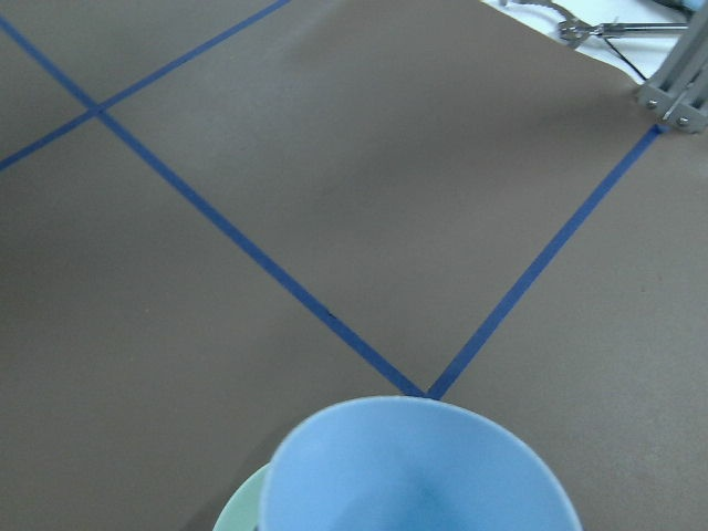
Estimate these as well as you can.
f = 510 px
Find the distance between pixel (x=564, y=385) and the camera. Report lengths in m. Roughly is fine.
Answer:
Along the camera's viewing axis, pixel (x=564, y=385) is 0.36 metres out.
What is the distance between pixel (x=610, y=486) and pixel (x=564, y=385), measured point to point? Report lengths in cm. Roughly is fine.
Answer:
From pixel (x=610, y=486) to pixel (x=564, y=385) it is 7 centimetres.
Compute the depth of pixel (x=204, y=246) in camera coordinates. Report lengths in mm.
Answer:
The range from the camera to pixel (x=204, y=246) is 411 millimetres.
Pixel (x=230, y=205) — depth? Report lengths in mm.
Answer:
Relative to the camera, pixel (x=230, y=205) sits at a depth of 433 millimetres.
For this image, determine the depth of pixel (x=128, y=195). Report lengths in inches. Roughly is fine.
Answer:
Pixel (x=128, y=195) lies at roughly 17 inches from the camera.
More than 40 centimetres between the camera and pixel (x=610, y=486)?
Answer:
No.
